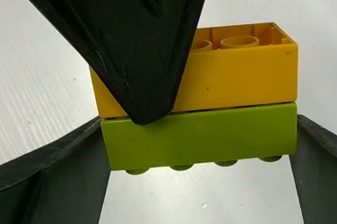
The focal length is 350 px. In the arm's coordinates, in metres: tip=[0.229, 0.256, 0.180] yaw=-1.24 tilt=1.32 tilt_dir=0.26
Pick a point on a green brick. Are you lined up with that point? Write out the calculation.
Green brick: pixel (198, 137)
Going straight down, the gripper lands at: (199, 121)
Error right in the image ≈ -0.007 m
Error up in the image ≈ -0.014 m
Image right, in the arm's axes = (cos(yaw), sin(yaw)) = (cos(-1.24), sin(-1.24)) = (0.325, -0.946)
Image up, in the arm's axes = (-sin(yaw), cos(yaw)) = (0.946, 0.325)
Move = error right × image right + error up × image up = -0.007 × (0.325, -0.946) + (-0.014) × (0.946, 0.325) = (-0.016, 0.002) m
Goal = tip + move = (0.229, 0.256) + (-0.016, 0.002) = (0.213, 0.258) m
Length of the move = √((-0.016)² + 0.002²) = 0.016 m
Lined up (within 0.02 m)? 0.016 < 0.02, so yes
